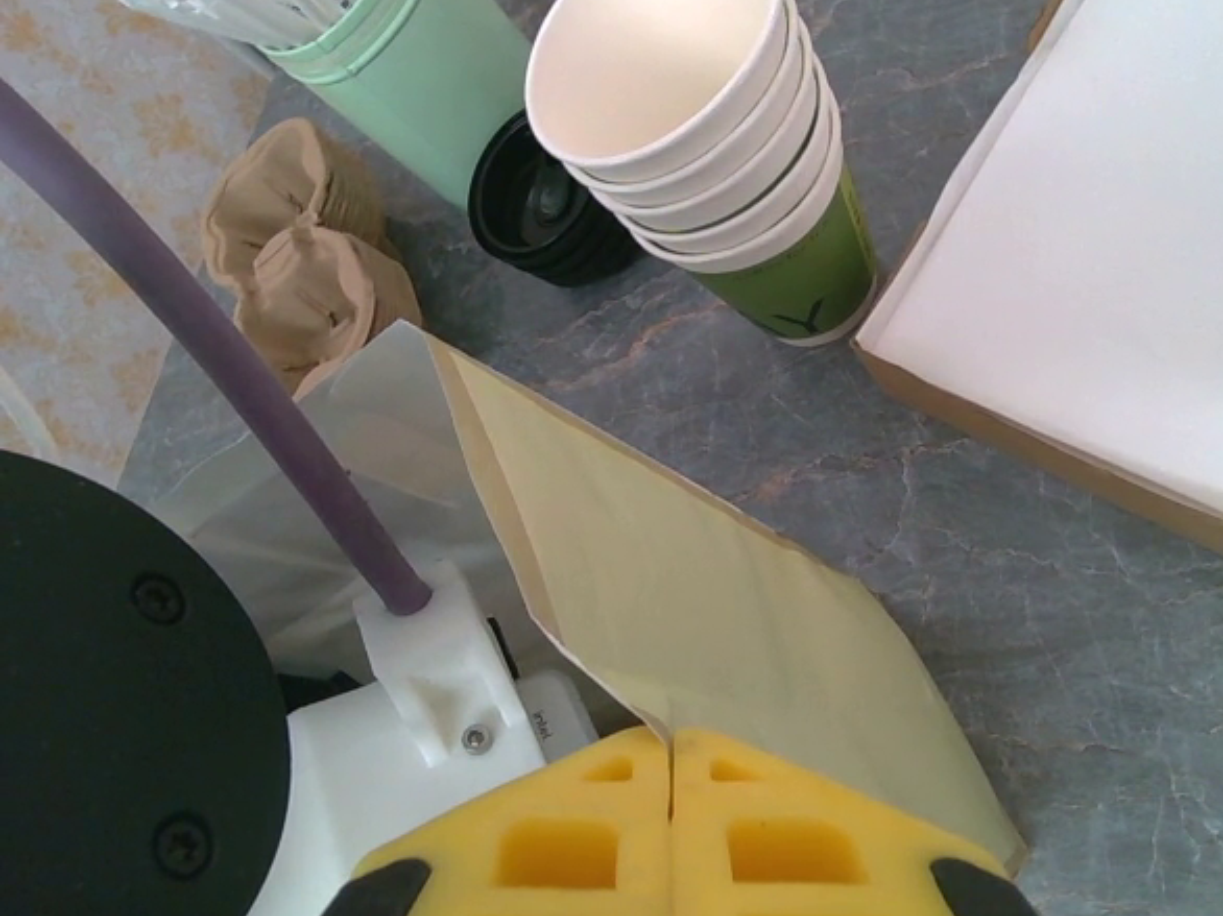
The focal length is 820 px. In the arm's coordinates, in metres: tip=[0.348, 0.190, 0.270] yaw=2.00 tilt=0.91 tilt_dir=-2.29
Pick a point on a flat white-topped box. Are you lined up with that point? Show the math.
Flat white-topped box: at (1169, 259)
Going straight down, the gripper lands at: (994, 760)
Offset right in the image ≈ 0.086 m
Offset up in the image ≈ 0.163 m
Image right, in the arm's axes = (cos(yaw), sin(yaw)) = (cos(2.00), sin(2.00)) = (-0.416, 0.909)
Image up, in the arm's axes = (-sin(yaw), cos(yaw)) = (-0.909, -0.416)
Move = offset right × image right + offset up × image up = 0.086 × (-0.416, 0.909) + 0.163 × (-0.909, -0.416) = (-0.184, 0.010) m
Goal = tip + move = (0.348, 0.190) + (-0.184, 0.010) = (0.164, 0.200) m
Distance to move = √((-0.184)² + 0.010²) = 0.184 m
Lined up (within 0.02 m)? 0.184 ≥ 0.02, so no
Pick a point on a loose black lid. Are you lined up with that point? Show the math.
Loose black lid: at (547, 207)
Going straight down, the gripper lands at: (994, 760)
Offset right in the image ≈ -0.185 m
Offset up in the image ≈ 0.279 m
Image right, in the arm's axes = (cos(yaw), sin(yaw)) = (cos(2.00), sin(2.00)) = (-0.416, 0.909)
Image up, in the arm's axes = (-sin(yaw), cos(yaw)) = (-0.909, -0.416)
Move = offset right × image right + offset up × image up = -0.185 × (-0.416, 0.909) + 0.279 × (-0.909, -0.416) = (-0.177, -0.284) m
Goal = tip + move = (0.348, 0.190) + (-0.177, -0.284) = (0.171, -0.094) m
Distance to move = √((-0.177)² + (-0.284)²) = 0.335 m
Lined up (within 0.02 m)? 0.335 ≥ 0.02, so no
